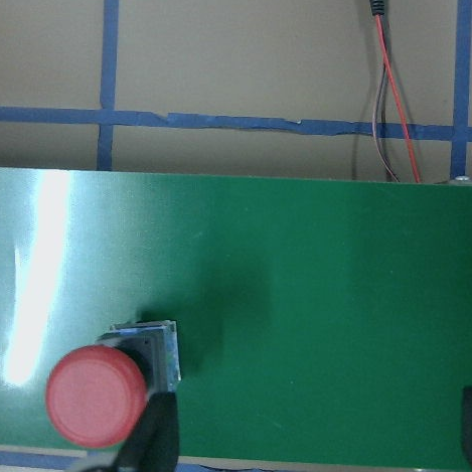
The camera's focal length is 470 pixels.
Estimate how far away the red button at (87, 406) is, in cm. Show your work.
True span ≈ 4.2 cm
Opposite edges: (69, 440), (119, 351)
Apparent span = √((119 - 69)² + (440 - 351)²) = 102 px
Distance from the camera = focal length × true span / apparent span = 470 × 4.2 / 102 = 19.4 cm
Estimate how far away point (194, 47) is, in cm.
31.3
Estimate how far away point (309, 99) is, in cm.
31.2
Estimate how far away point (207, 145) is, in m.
0.315
